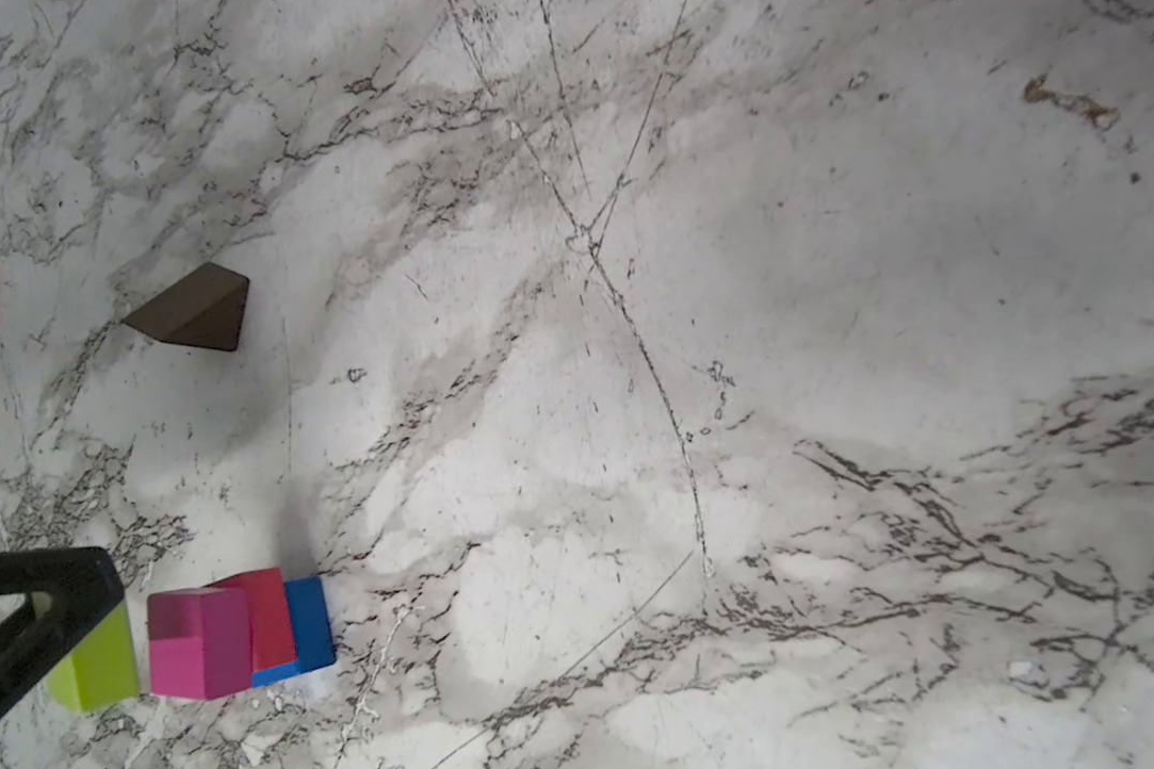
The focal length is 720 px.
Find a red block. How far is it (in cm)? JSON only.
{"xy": [273, 648], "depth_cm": 23.2}
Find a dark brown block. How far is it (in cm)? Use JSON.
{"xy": [195, 315], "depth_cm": 26.2}
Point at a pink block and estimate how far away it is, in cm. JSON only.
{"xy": [195, 617], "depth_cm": 21.4}
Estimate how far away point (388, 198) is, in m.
0.239
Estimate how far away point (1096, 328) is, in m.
0.145
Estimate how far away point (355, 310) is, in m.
0.247
